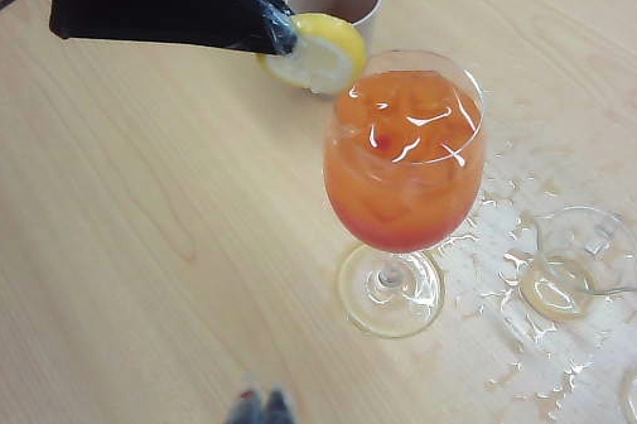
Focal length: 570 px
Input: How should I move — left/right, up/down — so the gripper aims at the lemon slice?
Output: Right 9 mm, up 5 mm
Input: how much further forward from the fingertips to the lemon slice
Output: 151 mm
